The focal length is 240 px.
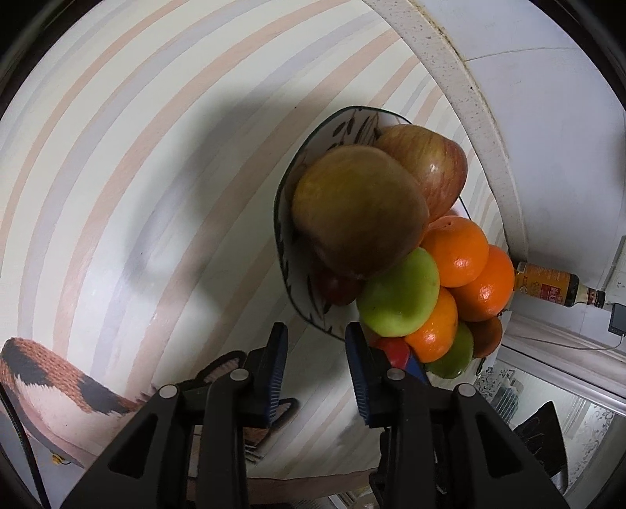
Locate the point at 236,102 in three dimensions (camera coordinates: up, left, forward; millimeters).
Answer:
(95, 45, 111)

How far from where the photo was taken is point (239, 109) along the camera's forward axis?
0.113m

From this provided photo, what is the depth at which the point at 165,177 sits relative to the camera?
104 millimetres

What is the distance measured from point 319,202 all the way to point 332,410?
197mm

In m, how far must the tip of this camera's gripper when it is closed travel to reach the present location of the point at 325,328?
0.010

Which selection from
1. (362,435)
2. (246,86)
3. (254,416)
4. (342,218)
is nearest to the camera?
(254,416)

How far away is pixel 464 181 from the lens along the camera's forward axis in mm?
118

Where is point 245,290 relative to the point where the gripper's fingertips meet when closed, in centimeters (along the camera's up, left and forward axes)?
(2.0, 4.1, 0.9)

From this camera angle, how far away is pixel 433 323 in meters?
0.153

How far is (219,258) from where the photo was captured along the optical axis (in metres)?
0.128

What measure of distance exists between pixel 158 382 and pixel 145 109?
0.547 ft

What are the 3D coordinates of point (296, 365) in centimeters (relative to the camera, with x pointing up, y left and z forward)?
(-7.5, 1.4, 16.9)

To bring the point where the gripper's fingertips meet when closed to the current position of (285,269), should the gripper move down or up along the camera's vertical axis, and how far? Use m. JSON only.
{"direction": "up", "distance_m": 0.033}

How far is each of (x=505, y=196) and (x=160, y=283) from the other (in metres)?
0.422

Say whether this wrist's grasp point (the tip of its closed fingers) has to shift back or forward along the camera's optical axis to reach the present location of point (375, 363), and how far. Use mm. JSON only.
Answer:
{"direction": "back", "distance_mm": 43}

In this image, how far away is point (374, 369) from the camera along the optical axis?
3.27 inches

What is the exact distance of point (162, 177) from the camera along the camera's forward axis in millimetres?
102

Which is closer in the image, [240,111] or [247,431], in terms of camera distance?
[240,111]

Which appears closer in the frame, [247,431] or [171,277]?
[171,277]

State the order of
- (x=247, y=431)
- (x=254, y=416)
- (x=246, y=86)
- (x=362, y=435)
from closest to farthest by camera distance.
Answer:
(x=254, y=416) → (x=246, y=86) → (x=247, y=431) → (x=362, y=435)

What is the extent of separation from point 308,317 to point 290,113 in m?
0.124

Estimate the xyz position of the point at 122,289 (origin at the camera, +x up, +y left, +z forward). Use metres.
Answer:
(-0.013, 0.107, 0.102)

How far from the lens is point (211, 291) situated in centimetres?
12.9

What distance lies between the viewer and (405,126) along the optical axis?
0.358 feet

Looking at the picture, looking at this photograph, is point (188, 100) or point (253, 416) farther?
point (188, 100)

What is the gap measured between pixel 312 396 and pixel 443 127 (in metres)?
0.295

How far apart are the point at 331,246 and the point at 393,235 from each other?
0.082 feet
